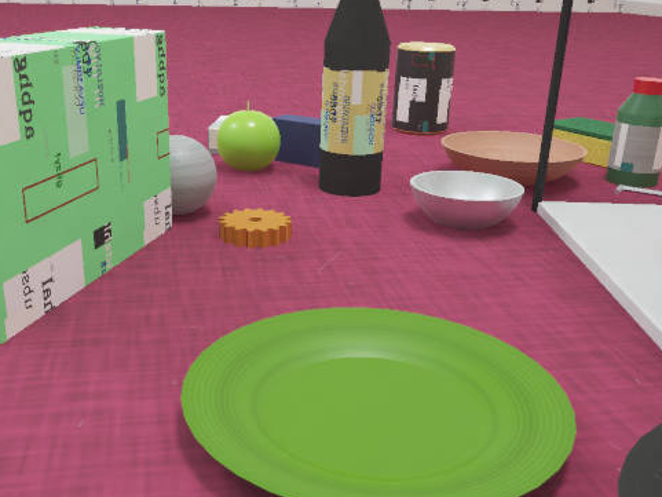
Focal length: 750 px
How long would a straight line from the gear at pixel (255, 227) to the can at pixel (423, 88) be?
About 46.5 centimeters.
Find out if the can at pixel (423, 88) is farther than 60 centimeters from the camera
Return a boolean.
True
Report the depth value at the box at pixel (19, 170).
About 40.8 centimeters.
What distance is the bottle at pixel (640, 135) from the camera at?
About 76.5 centimeters.
